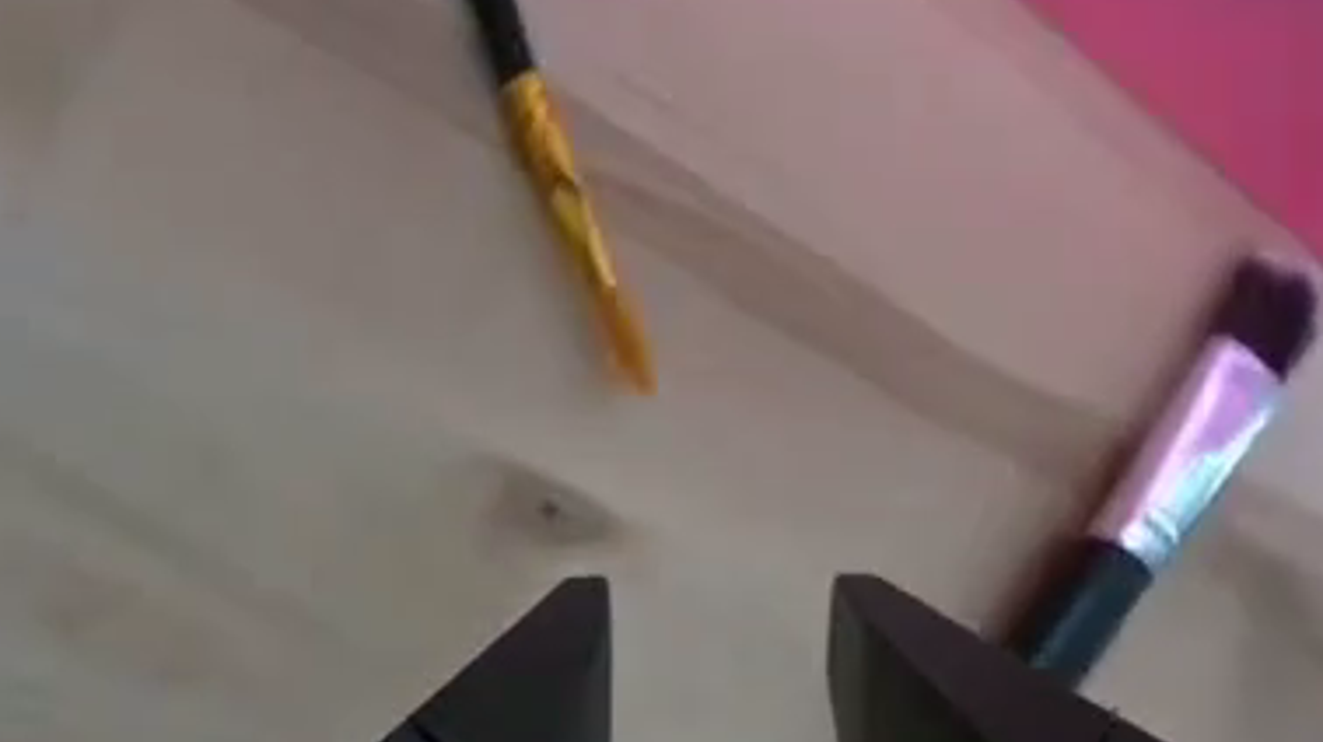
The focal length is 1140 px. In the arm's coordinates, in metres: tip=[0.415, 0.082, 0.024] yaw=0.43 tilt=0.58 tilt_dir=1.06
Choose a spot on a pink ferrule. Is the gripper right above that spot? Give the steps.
Pink ferrule: pixel (1170, 481)
Spot straight below the gripper: (577, 570)
Gap right in the image ≈ 0.099 m
Gap up in the image ≈ 0.007 m
Image right, in the arm's axes = (cos(yaw), sin(yaw)) = (cos(0.43), sin(0.43)) = (0.909, 0.417)
Image up, in the arm's axes = (-sin(yaw), cos(yaw)) = (-0.417, 0.909)
Move = gap right × image right + gap up × image up = 0.099 × (0.909, 0.417) + 0.007 × (-0.417, 0.909) = (0.087, 0.048) m
New position = tip + move = (0.415, 0.082) + (0.087, 0.048) = (0.502, 0.130) m
Length of the move = √(0.087² + 0.048²) = 0.099 m
Lined up (within 0.02 m)? 0.099 ≥ 0.02, so no
